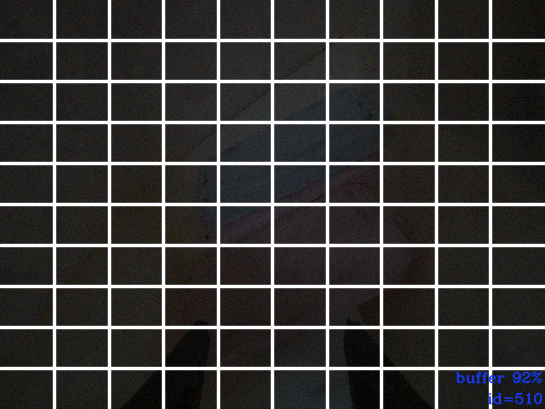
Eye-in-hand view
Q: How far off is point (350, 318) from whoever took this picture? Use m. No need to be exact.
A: 0.20 m.
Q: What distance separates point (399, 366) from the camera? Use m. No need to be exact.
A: 0.18 m.
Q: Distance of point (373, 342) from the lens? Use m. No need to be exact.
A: 0.08 m.
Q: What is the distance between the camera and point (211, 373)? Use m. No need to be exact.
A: 0.19 m.
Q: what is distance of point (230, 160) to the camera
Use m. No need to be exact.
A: 0.24 m.
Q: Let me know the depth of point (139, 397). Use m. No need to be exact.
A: 0.06 m.
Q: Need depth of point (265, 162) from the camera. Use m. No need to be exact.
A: 0.22 m.
